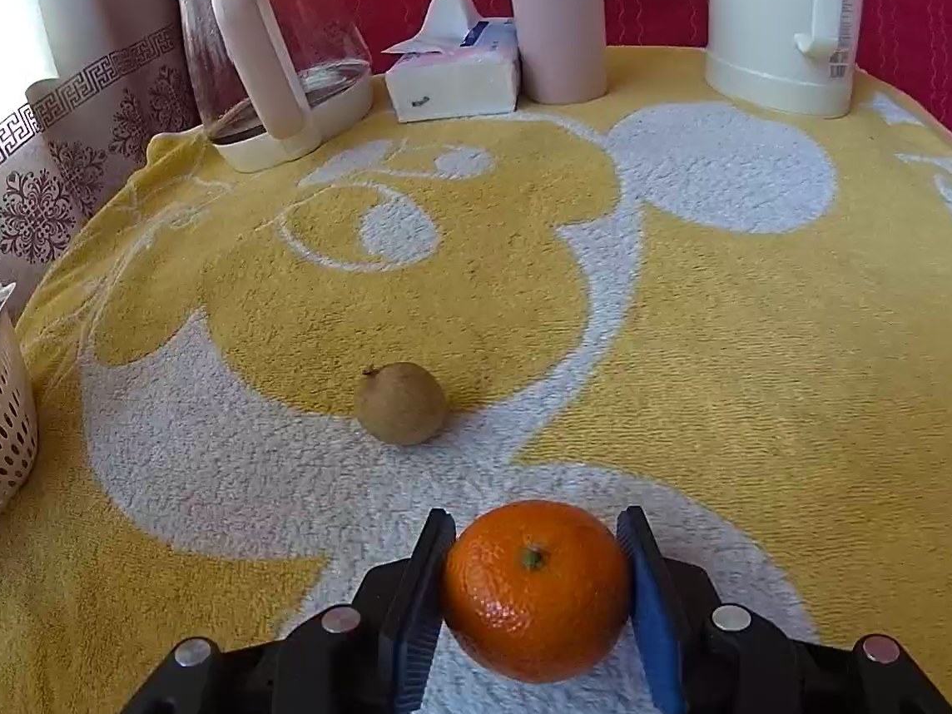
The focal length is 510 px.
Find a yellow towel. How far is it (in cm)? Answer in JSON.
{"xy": [861, 392], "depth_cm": 15.1}
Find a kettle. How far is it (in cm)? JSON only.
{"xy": [274, 50], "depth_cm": 23.5}
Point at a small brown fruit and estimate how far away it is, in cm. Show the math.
Position in the image: (399, 399)
Edges: (355, 404), (447, 404)
Apparent size = 447 - 355 = 92 px
True size ≈ 2.8 cm
Depth = focal length × true size / apparent size = 510 × 2.8 / 92 = 15.5 cm
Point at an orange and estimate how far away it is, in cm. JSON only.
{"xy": [537, 583], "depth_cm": 8.9}
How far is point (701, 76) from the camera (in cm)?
35.8
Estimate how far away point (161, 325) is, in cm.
22.4
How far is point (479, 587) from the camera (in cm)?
9.1
